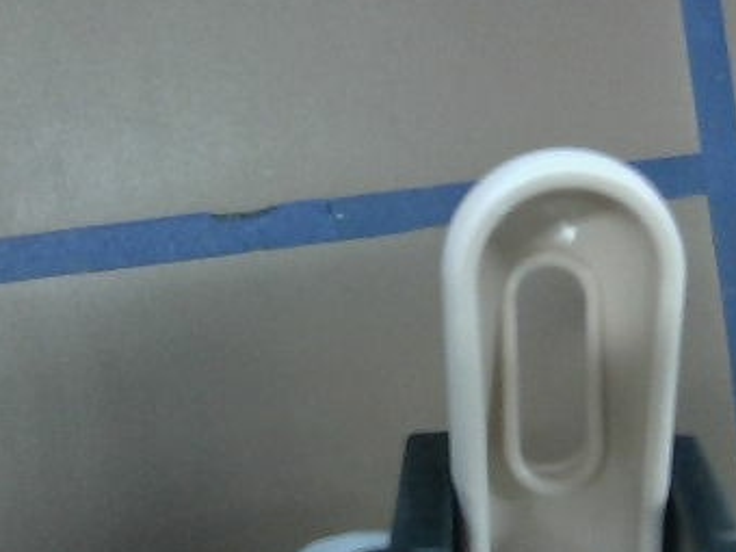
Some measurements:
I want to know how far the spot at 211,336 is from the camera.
Its depth is about 8.6 in.
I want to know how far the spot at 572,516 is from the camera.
Its depth is about 6.3 in.
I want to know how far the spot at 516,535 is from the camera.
Its depth is about 6.3 in.
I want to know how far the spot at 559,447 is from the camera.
Its depth is about 8.2 in.
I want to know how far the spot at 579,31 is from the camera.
Its depth is about 8.6 in.
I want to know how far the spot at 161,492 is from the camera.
Its depth is about 8.6 in.
